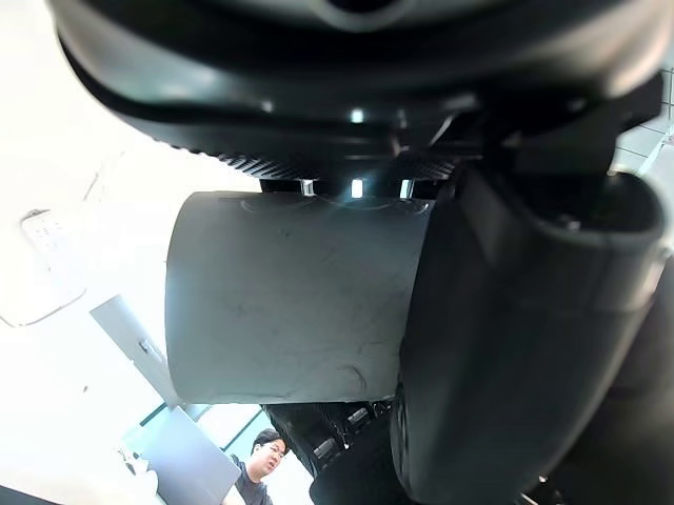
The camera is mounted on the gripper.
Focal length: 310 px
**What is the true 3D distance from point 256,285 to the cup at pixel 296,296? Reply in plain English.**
Around 1.0 cm.

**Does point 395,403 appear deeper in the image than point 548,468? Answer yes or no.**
Yes

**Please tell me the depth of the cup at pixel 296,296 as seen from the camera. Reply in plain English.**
Close to 7.3 cm.

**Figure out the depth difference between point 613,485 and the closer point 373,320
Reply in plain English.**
3.4 cm.

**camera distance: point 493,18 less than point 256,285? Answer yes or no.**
Yes

